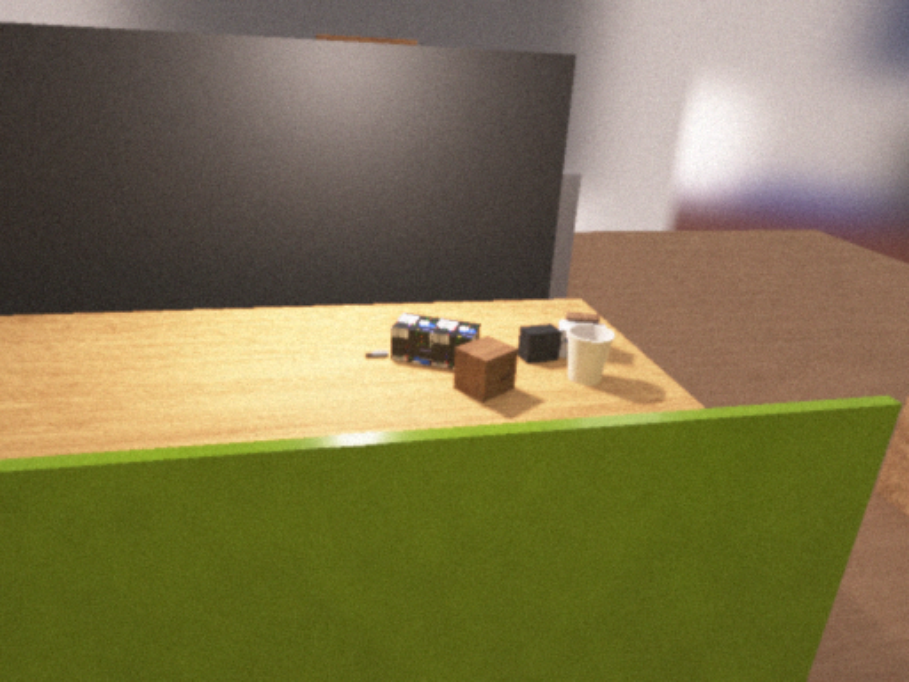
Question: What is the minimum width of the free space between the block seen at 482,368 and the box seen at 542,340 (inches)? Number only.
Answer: 3.5

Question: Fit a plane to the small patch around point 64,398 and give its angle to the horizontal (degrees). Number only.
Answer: 0

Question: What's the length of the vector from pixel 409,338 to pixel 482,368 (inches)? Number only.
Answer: 7.0

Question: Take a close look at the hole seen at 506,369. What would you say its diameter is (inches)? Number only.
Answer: 1.4

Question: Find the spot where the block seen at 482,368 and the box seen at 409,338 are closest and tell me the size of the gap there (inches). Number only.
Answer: 0.9

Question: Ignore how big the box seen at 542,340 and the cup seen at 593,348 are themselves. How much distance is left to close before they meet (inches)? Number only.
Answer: 1.6

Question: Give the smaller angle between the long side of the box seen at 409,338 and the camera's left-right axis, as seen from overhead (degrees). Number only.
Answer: 14

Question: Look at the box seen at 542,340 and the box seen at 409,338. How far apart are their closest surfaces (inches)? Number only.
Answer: 2.8

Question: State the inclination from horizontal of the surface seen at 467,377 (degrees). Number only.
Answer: 90

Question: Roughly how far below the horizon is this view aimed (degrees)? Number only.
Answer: 23

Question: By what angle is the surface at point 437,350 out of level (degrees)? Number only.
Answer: 90

